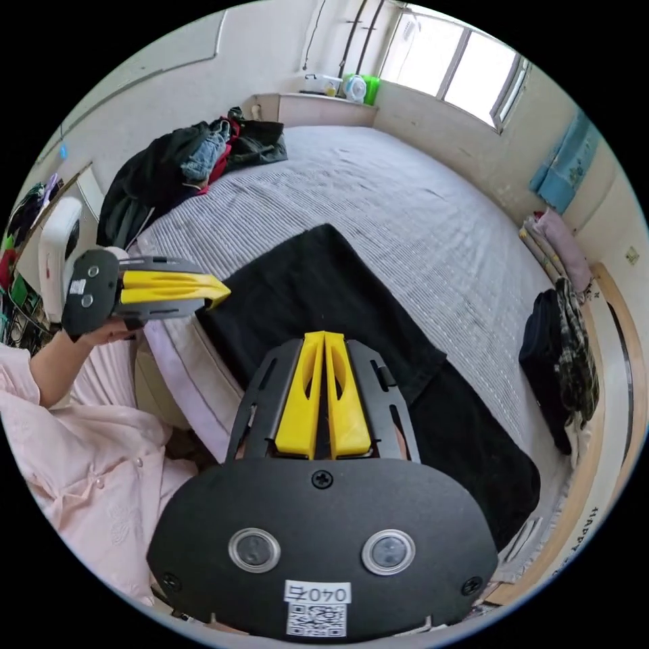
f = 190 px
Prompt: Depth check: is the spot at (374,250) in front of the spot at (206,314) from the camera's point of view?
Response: no

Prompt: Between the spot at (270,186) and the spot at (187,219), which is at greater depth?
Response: Of the spot at (270,186) and the spot at (187,219), the one with the larger depth is the spot at (270,186).

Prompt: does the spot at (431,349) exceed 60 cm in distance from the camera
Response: no

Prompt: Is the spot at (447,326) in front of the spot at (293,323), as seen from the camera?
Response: no

